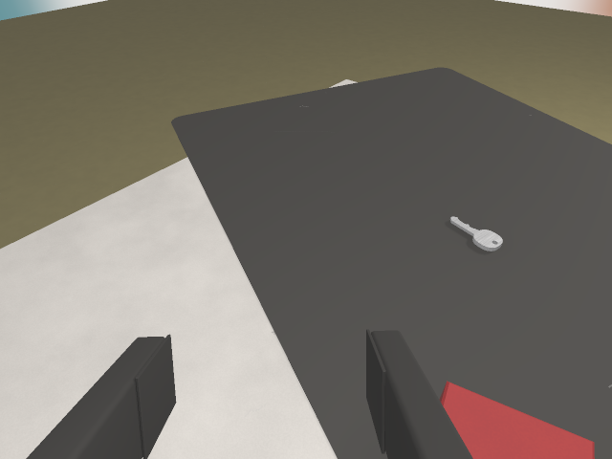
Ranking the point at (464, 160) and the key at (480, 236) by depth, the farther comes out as the point at (464, 160).
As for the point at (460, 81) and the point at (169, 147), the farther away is the point at (169, 147).
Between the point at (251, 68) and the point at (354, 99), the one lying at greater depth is the point at (251, 68).
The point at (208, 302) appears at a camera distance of 262 millimetres.
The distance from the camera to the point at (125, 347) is 237 millimetres.
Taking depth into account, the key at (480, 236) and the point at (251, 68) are 2620 millimetres apart.
